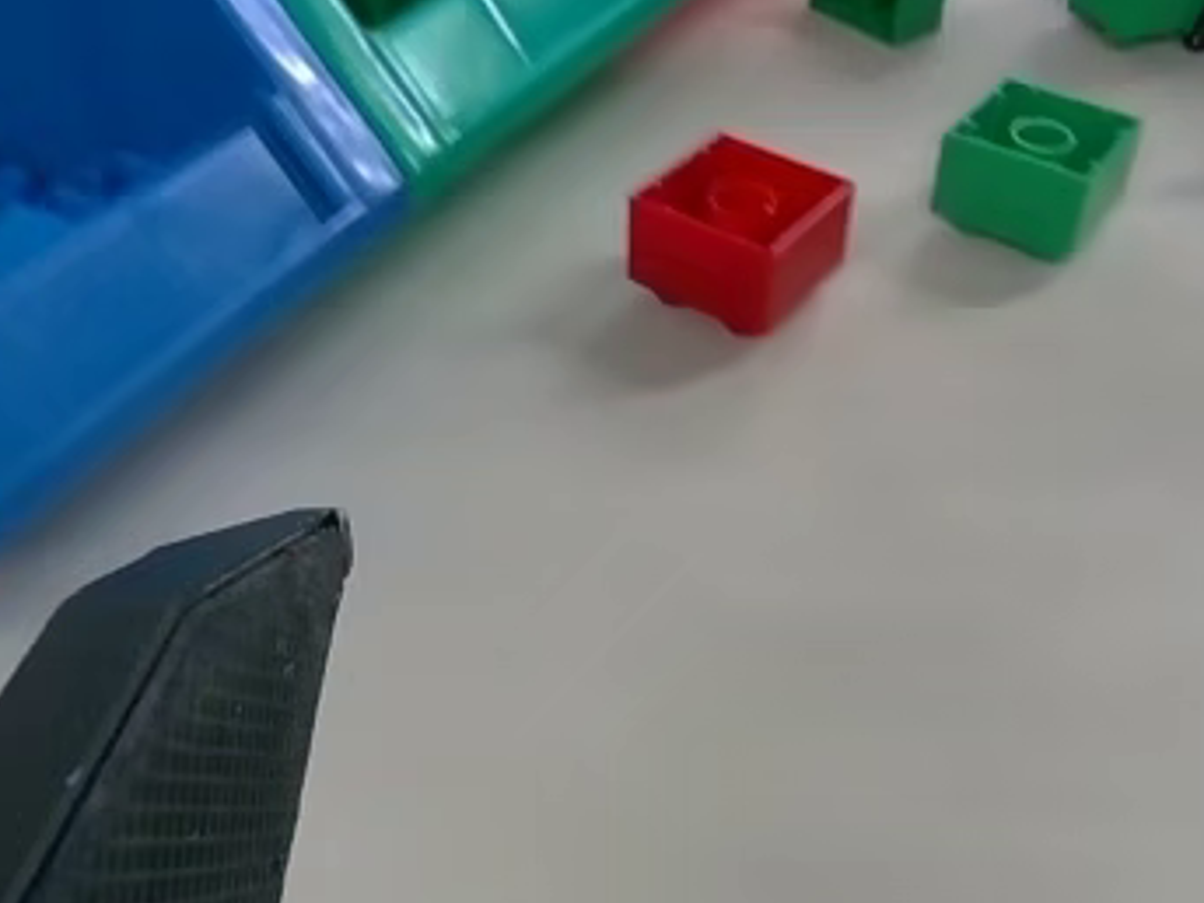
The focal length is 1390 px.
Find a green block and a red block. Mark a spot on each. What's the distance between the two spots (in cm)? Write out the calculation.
Green block: at (1034, 169), depth ~ 25.8 cm
Red block: at (743, 229), depth ~ 24.5 cm
Difference across the image ~ 5.6 cm
Depth difference = 25.8 - 24.5 = 1.3 cm
Distance = sqrt(difference across the image**2 + depth difference**2) = sqrt(5.6**2 + 1.3**2) = 5.7 cm
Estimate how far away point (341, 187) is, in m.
0.210
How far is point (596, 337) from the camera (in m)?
0.247
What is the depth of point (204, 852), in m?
0.073
